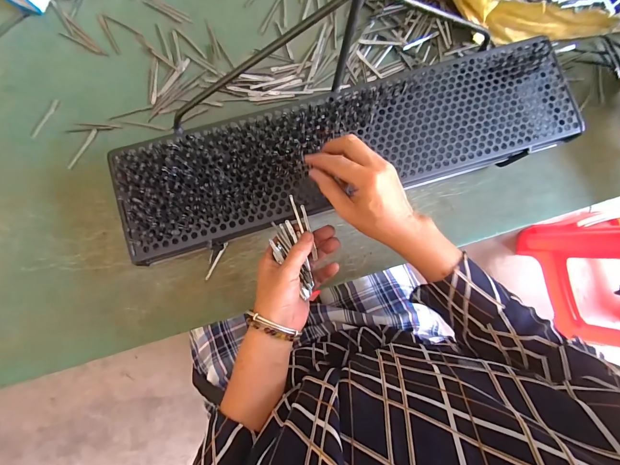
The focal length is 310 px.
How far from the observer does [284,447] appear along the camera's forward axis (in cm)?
25.1

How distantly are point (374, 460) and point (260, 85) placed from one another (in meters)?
0.470

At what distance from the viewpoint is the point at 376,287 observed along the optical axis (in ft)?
1.635

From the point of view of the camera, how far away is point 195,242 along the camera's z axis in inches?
15.05

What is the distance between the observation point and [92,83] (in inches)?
18.03

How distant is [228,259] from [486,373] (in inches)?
13.02

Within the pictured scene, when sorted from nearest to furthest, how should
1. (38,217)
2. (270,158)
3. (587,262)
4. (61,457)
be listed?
(270,158), (38,217), (61,457), (587,262)

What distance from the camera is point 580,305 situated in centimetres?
117.8

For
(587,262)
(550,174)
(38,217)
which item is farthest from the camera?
(587,262)

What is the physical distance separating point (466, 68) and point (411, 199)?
18.8 cm

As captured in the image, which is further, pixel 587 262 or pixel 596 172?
pixel 587 262

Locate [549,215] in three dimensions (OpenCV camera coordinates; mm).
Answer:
(365, -27, 479)

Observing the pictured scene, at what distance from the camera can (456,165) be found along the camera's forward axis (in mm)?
409

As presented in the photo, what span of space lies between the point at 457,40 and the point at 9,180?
0.698m

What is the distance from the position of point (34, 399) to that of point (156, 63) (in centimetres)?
113.2

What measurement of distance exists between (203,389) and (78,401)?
0.891 metres

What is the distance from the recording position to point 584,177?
0.493 m

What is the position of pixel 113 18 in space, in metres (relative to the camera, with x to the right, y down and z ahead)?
(-0.297, -0.323, 0.476)

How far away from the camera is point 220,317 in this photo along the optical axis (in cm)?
45.5

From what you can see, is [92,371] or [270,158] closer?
[270,158]

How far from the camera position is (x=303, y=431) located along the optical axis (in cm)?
25.9

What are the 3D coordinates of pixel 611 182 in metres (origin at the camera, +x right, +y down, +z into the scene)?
(0.472, -0.078, 0.492)

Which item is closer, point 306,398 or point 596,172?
point 306,398
